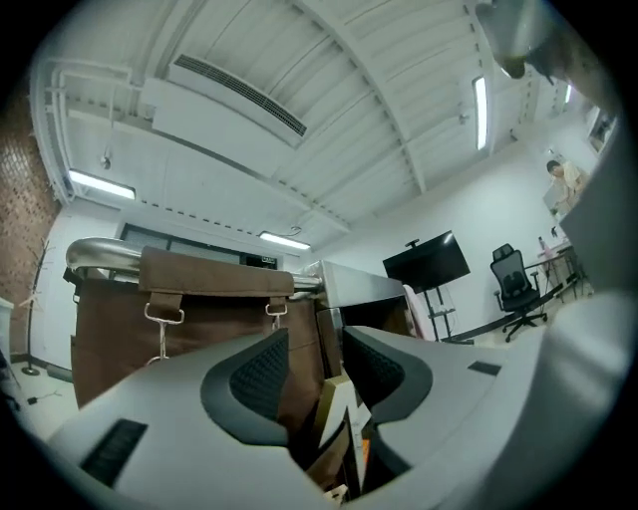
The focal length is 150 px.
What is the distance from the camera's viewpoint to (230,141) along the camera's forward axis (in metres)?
1.19

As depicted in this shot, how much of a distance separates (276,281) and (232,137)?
1.72 metres

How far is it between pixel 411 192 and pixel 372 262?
1763mm

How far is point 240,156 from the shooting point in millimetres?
1381

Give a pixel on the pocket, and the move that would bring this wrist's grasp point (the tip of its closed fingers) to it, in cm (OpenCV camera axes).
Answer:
(199, 329), offset (-11.0, 1.4, -0.7)

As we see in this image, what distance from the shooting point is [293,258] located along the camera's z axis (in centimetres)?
439.7

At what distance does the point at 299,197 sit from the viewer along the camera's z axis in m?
2.54

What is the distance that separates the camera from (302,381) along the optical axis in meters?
0.15

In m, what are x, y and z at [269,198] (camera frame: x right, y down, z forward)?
(-0.784, -0.899, 2.367)

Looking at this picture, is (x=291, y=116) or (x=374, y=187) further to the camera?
(x=374, y=187)

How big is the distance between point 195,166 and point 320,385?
2.43m

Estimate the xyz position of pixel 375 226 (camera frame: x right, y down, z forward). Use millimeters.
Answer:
(1348, -600, 3310)

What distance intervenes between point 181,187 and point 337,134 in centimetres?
233.9

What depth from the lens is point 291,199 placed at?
239.3 cm

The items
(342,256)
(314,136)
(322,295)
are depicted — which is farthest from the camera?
(342,256)

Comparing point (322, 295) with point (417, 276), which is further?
point (417, 276)

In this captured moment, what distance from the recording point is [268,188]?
2.06 meters

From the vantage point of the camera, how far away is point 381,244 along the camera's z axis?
3.08 meters
